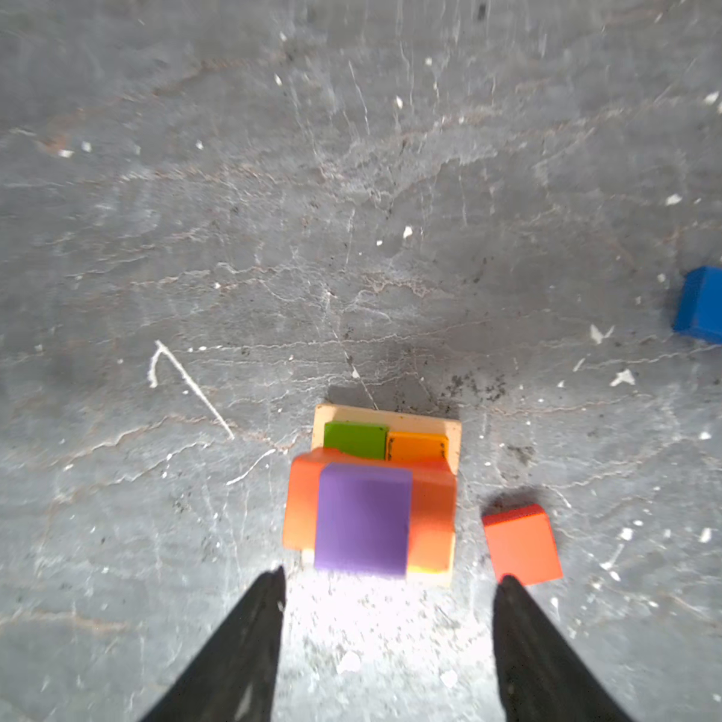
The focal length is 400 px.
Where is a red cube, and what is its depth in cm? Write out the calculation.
Pixel: (521, 543)
Edges: (489, 555), (554, 540)
Span in pixels = √((554 − 489)² + (555 − 540)²) = 67 px
Real span ≈ 3.1 cm
Depth = focal length × real span ÷ span in pixels = 400 × 3.1 ÷ 67 = 18.5 cm
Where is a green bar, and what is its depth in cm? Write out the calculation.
Pixel: (354, 438)
Edges: (323, 437), (386, 442)
Span in pixels = √((386 − 323)² + (442 − 437)²) = 63 px
Real span ≈ 2.9 cm
Depth = focal length × real span ÷ span in pixels = 400 × 2.9 ÷ 63 = 18.4 cm
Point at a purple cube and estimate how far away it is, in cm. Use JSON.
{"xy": [363, 528], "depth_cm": 12.7}
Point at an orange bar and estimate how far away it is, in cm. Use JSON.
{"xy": [416, 447], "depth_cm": 18.6}
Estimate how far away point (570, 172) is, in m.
0.215
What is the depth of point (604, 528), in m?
0.203
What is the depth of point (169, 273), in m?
0.236
